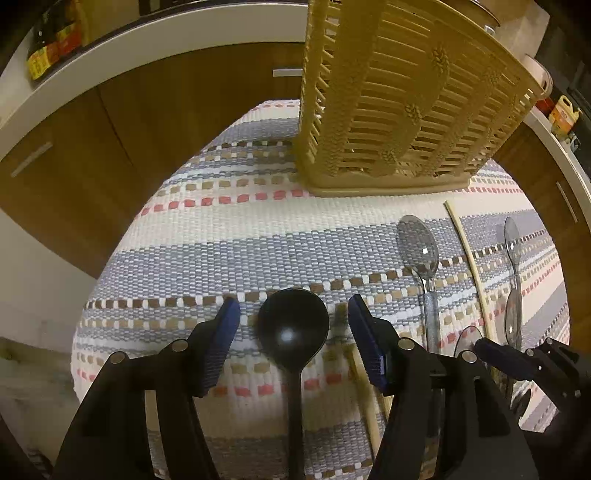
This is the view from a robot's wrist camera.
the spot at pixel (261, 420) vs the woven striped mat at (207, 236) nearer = spot at pixel (261, 420)
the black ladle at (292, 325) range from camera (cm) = 10.5
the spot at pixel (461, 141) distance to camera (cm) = 11.7
